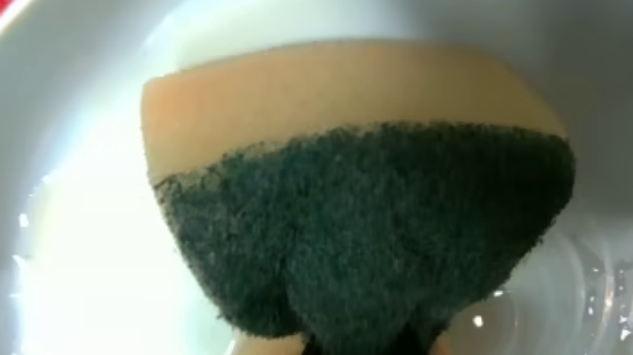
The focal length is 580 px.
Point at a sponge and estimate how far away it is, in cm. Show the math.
Pixel: (361, 163)
Endpoints: (177, 240), (567, 147)
Size in the image = √((567 − 177)² + (240 − 147)²) = 401 px
Physical size ≈ 5.5 cm
Distance = focal length × physical size ÷ size in the image = 580 × 5.5 ÷ 401 = 8.0 cm
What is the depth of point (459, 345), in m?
0.121
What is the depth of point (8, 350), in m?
0.101
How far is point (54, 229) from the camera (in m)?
0.097
